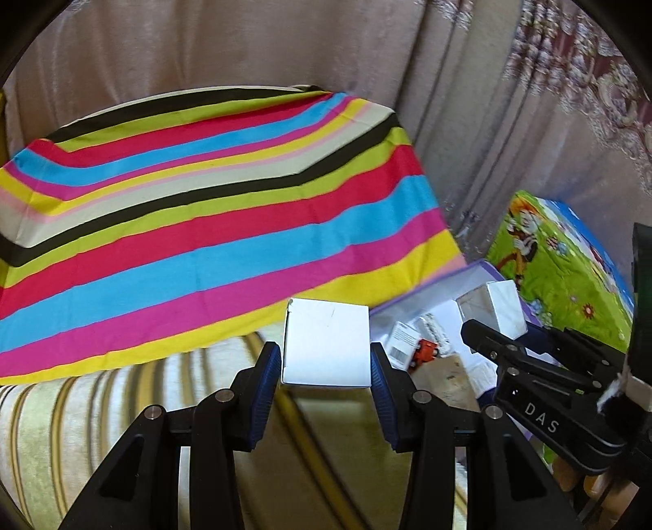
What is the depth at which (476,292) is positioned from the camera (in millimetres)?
147

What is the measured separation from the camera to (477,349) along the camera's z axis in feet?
0.447

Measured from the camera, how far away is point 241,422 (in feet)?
0.219

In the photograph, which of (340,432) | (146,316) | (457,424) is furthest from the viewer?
(146,316)

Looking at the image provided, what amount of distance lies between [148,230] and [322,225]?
24.9 cm

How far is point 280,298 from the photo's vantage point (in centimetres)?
25.3

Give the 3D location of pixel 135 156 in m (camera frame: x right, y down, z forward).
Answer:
(-0.431, -0.289, 0.404)

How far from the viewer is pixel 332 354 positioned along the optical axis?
4.12 inches

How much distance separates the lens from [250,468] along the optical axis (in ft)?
0.297

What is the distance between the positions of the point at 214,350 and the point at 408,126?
69.7 cm

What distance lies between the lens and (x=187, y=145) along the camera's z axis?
0.457 metres

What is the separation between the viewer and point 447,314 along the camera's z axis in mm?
418

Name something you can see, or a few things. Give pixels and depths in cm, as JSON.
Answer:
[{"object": "storage box", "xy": [428, 294], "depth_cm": 33.5}, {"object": "plain white box", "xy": [326, 343], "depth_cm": 10.7}, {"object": "bright striped cloth", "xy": [204, 212], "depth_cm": 32.3}]

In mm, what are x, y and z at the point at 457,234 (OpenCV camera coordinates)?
(618, -215, 1007)

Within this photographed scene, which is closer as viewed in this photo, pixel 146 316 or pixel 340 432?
pixel 340 432

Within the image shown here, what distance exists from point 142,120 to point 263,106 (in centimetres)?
31.3

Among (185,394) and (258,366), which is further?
(185,394)

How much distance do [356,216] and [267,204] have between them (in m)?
0.134
